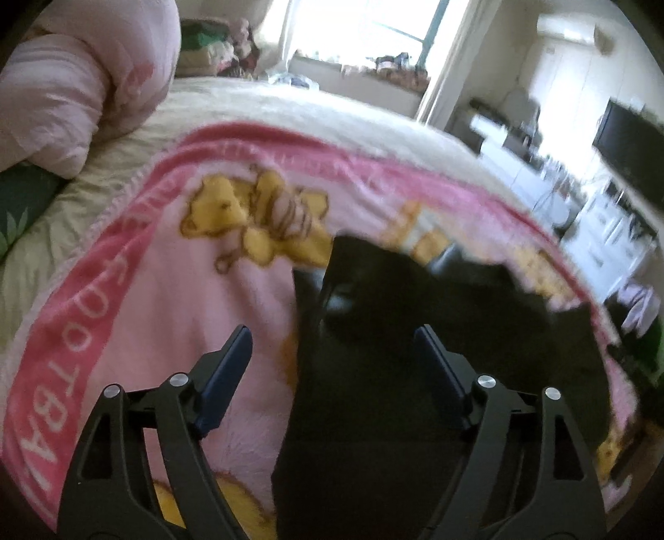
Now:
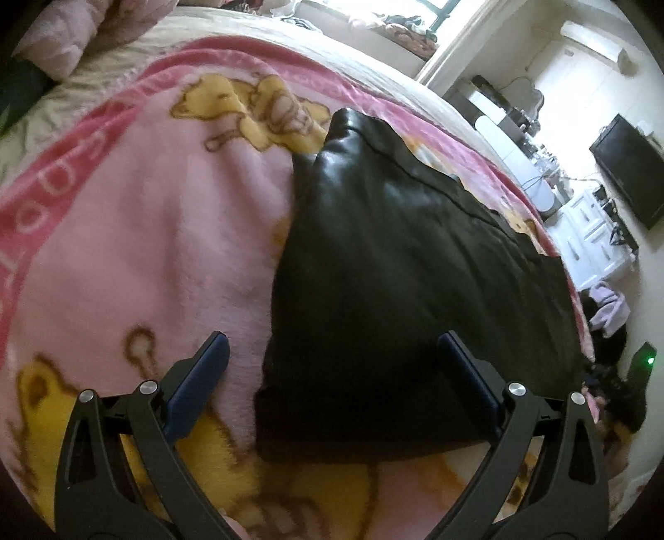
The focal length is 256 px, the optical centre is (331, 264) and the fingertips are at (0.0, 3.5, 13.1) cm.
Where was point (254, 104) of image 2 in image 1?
[255, 206]
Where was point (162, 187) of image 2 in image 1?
[185, 315]
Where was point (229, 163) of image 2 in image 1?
[238, 285]
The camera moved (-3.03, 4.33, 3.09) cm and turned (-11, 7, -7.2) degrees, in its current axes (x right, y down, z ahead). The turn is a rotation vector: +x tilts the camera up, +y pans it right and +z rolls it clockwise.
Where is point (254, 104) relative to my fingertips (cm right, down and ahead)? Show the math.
Match in image 1: (255, 206)
Lens distortion: too large to triangulate
Depth ≈ 24.7 cm
Right of the camera ≈ -9.0 cm
Down from the camera ≈ -18.7 cm
Offset = (right, down, depth) - fingertips = (-9.0, -18.7, 24.7) - (0.0, 3.5, 13.1) = (-9.0, -22.2, 11.6) cm
Would closing now pinch that exact spot? no
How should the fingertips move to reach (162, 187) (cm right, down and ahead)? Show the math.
Match in image 1: (185, 315)
Lens distortion: too large to triangulate
Depth ≈ 13.9 cm
Right of the camera ≈ -11.4 cm
Down from the camera ≈ -5.2 cm
Offset = (right, down, depth) - fingertips = (-11.4, -5.2, 13.9) - (0.0, 3.5, 13.1) = (-11.4, -8.7, 0.8) cm
Would closing now pinch that exact spot? no
